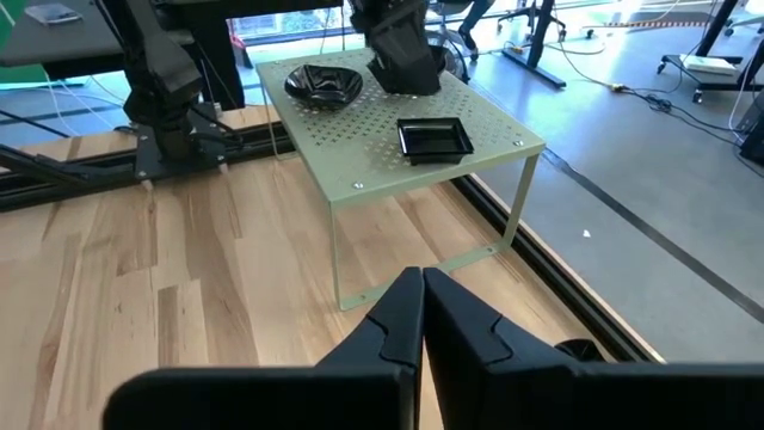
the small square dish width across: 64 mm
